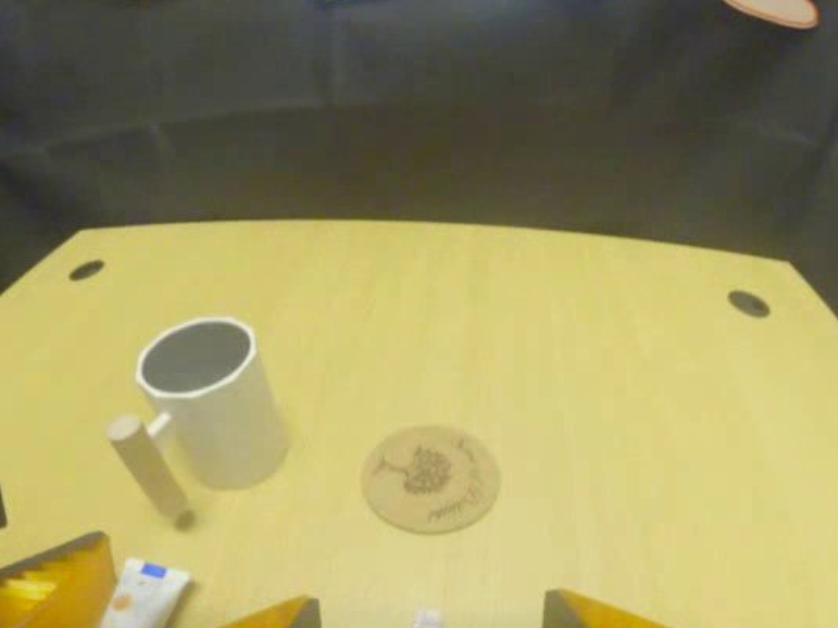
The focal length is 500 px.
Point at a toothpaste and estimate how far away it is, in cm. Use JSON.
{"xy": [151, 584], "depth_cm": 21.9}
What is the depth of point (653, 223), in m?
0.580
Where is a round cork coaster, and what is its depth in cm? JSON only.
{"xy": [429, 467], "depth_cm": 31.9}
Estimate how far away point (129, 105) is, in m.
0.538
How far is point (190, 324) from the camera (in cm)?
28.1
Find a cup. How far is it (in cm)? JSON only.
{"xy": [199, 373], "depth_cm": 29.9}
